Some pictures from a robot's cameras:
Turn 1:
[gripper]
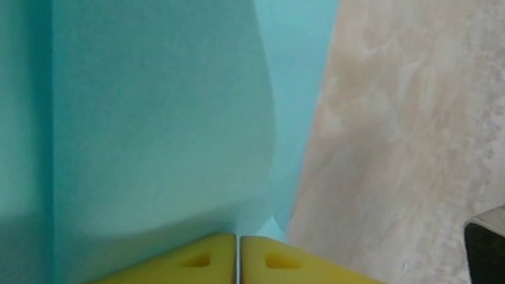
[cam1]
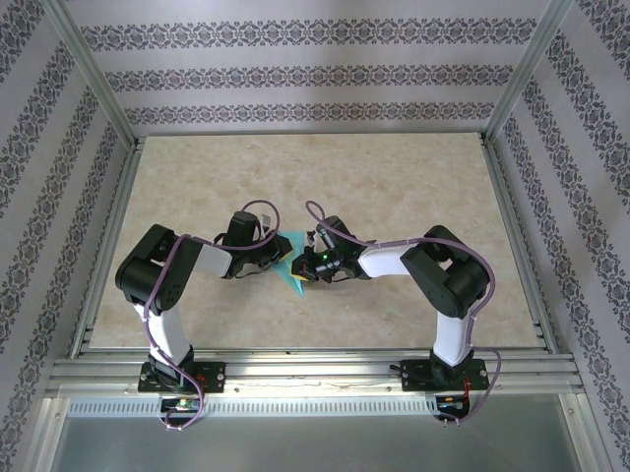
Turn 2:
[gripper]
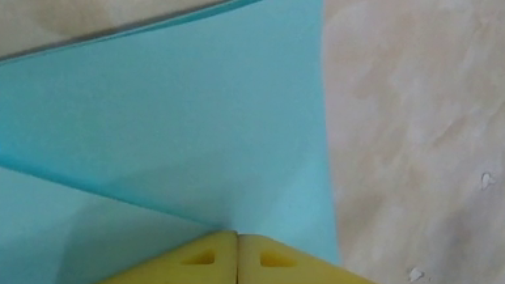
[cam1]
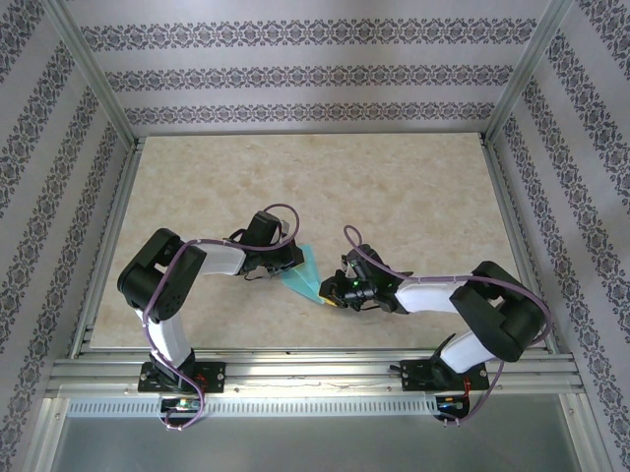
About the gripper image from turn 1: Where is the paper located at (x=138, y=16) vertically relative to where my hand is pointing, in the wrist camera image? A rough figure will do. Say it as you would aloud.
up two inches

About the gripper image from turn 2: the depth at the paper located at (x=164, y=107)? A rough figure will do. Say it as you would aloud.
three inches

